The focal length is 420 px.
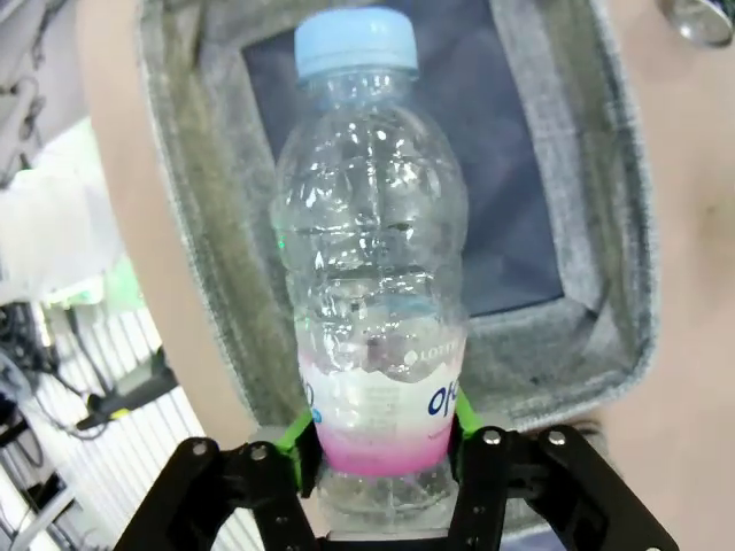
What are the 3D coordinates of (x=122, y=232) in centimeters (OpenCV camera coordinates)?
(-18.5, -4.3, 28.3)

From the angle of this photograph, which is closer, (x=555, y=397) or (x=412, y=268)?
(x=412, y=268)

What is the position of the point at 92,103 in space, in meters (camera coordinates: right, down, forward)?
(-0.215, -0.146, 0.260)

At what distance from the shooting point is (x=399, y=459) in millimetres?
100

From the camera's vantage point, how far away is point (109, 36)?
0.244m

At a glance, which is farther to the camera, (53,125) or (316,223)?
(53,125)

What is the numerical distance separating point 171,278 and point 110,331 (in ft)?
0.834

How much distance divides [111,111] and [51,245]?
17.2 centimetres

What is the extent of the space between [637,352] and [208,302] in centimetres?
22.7

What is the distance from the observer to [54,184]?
14.14 inches

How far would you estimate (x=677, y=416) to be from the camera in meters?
0.268

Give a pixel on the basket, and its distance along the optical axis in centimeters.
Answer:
[626,230], 18.4 centimeters

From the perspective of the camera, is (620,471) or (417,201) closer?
(417,201)

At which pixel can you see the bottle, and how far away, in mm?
(368, 254), 85 mm

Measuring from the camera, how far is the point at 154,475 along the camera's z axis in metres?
0.540

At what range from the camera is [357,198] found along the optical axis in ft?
0.274

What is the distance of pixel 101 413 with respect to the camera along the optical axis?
0.476 meters

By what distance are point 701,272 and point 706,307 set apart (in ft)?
0.096

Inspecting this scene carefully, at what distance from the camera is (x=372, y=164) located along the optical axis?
8.3 cm
